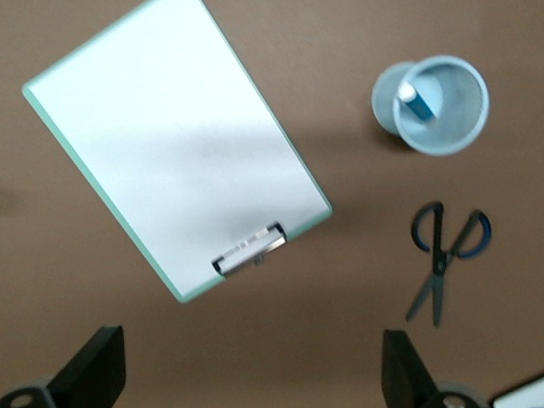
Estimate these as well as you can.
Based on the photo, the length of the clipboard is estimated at 30.9 cm.
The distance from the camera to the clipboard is 49.2 cm.
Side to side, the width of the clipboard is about 22.0 cm.
